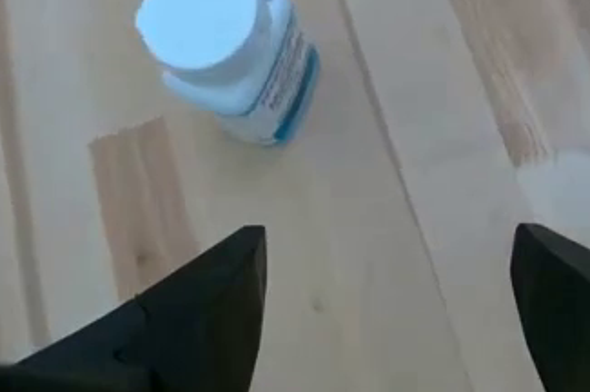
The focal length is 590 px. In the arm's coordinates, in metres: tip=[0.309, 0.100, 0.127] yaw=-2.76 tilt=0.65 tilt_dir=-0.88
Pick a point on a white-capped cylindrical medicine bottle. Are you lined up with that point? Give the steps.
White-capped cylindrical medicine bottle: pixel (235, 55)
Going straight down, the gripper lands at: (440, 281)
Offset right in the picture ~ -0.055 m
Offset up in the picture ~ 0.065 m
Picture right, in the arm's axes = (cos(yaw), sin(yaw)) = (cos(-2.76), sin(-2.76)) = (-0.928, -0.372)
Picture up, in the arm's axes = (-sin(yaw), cos(yaw)) = (0.372, -0.928)
Move = offset right * picture right + offset up * picture up = -0.055 * (-0.928, -0.372) + 0.065 * (0.372, -0.928) = (0.075, -0.040) m
New position = tip + move = (0.309, 0.100) + (0.075, -0.040) = (0.384, 0.060) m
Distance to move = sqrt(0.075**2 + (-0.040)**2) = 0.085 m
Lined up (within 0.02 m)? 0.085 >= 0.02, so no
